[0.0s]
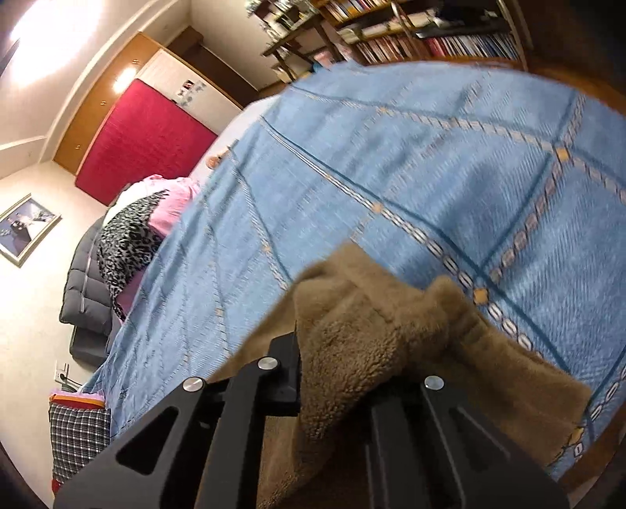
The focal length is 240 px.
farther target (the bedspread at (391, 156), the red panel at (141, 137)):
the red panel
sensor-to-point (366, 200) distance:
241 mm
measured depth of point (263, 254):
334 mm
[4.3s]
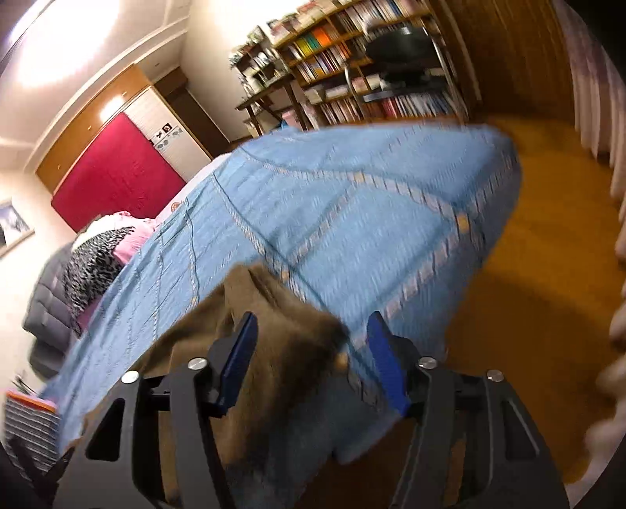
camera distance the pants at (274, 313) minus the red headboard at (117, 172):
-2337 mm
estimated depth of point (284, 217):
292 mm
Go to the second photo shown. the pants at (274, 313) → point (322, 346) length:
41 mm
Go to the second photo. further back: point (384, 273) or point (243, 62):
point (243, 62)
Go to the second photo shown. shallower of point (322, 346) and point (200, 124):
point (322, 346)
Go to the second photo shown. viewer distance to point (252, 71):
2394 mm
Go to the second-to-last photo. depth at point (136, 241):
957 mm
